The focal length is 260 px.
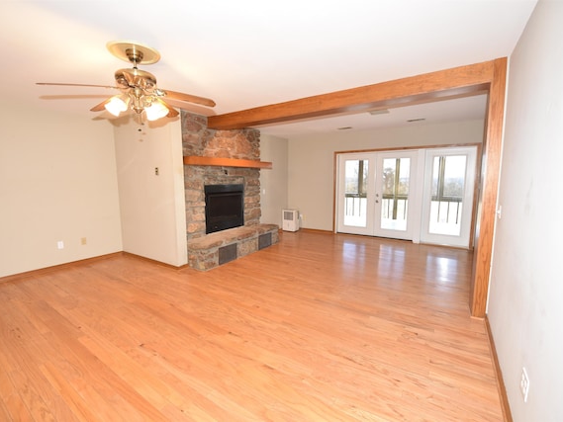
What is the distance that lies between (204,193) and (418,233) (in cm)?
426

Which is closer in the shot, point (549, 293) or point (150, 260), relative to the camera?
point (549, 293)

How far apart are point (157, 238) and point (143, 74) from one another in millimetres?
2772

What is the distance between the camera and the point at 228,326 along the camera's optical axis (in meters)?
2.40

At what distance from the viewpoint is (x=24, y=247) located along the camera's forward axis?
3.54 m

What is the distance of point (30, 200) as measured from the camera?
11.7ft

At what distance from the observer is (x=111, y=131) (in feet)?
14.2

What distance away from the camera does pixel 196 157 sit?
151 inches

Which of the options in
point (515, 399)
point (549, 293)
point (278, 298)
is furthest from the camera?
point (278, 298)

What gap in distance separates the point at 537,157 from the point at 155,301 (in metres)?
3.36

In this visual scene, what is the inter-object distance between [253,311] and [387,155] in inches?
174

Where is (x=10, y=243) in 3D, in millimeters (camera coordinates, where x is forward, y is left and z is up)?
(3422, 3633, -436)

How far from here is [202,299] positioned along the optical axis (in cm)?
291

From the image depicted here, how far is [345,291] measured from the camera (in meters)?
3.14

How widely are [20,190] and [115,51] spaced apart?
2.95m

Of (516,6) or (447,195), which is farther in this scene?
(447,195)

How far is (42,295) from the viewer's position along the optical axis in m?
2.99

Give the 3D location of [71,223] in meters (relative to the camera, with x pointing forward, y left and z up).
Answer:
(3.95, 3.23, -0.20)

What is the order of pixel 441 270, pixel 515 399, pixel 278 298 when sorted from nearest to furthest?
pixel 515 399 → pixel 278 298 → pixel 441 270

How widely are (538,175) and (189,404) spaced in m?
2.33

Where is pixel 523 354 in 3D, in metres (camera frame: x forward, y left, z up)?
(1.36, -1.23, -0.73)

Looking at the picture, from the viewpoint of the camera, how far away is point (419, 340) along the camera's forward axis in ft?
7.24

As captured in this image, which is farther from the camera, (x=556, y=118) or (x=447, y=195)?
(x=447, y=195)
